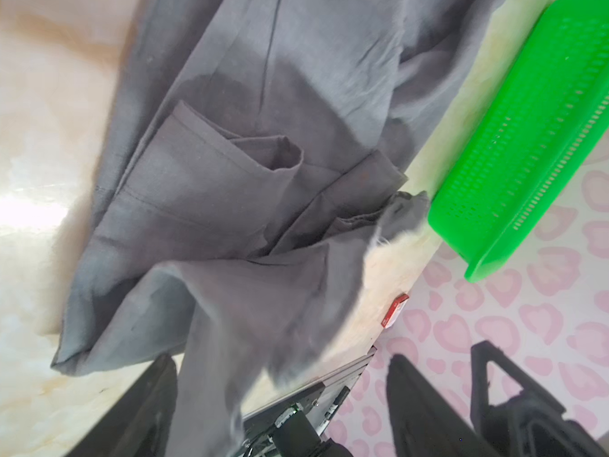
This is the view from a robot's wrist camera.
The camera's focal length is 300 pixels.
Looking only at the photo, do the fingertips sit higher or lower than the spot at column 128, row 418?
Higher
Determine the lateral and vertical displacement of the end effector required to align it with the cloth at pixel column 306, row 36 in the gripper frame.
1.6 cm to the right, 8.8 cm up
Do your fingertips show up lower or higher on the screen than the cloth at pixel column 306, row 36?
Lower
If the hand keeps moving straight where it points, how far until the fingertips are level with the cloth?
Approximately 10.8 cm
